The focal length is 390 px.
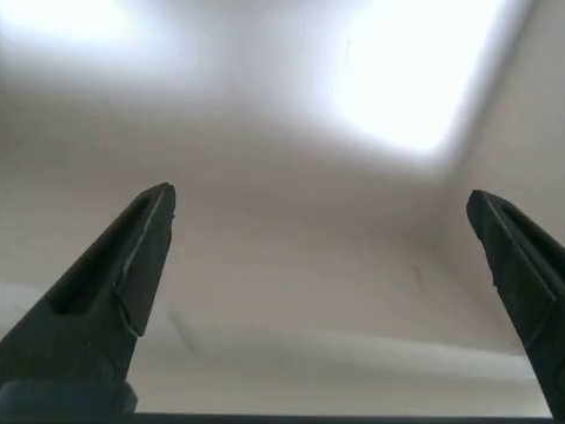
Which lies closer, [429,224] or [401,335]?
[401,335]

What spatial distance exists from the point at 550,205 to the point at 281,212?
169 mm

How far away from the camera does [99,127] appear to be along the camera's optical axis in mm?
258

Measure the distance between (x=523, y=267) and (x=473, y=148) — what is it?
19.5 cm

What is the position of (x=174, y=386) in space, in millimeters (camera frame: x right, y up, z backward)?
(-43, -71, -156)

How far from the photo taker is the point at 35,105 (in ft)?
0.81

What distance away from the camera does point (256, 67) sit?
0.25m

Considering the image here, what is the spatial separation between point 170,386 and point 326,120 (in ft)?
0.63

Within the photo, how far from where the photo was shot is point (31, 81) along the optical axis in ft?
0.79

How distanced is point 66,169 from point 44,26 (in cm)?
8.7

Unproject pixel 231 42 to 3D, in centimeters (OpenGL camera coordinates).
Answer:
(-3.2, 10.6, -24.1)

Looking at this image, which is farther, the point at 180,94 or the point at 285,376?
the point at 180,94

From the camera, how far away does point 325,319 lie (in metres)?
0.20

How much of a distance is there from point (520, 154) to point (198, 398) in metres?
0.22

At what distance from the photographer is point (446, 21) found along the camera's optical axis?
9.59 inches

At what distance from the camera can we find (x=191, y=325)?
0.18 metres

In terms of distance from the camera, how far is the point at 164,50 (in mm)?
241

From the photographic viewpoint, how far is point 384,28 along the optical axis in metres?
0.24

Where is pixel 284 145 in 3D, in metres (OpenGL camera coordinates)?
(0.002, 0.048, -0.275)

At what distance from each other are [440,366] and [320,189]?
14.7 cm

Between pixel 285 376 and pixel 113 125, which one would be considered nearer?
pixel 285 376
